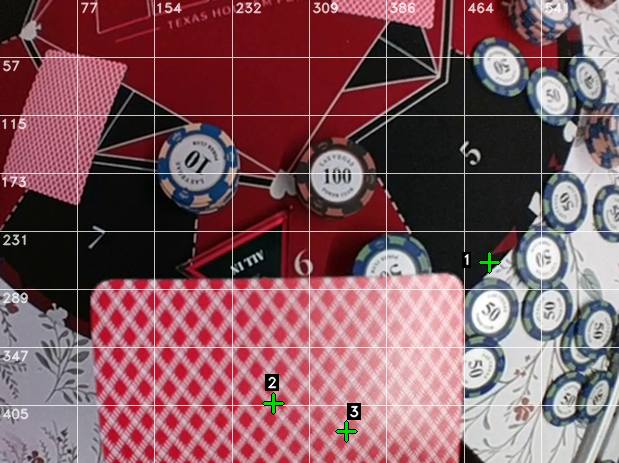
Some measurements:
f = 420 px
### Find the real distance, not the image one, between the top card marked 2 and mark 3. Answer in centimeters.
Somewhere around 1.3 cm.

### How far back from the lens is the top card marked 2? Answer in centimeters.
About 6.1 cm from the camera.

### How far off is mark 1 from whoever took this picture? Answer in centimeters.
Around 22.8 cm.

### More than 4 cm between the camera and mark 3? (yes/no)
Yes.

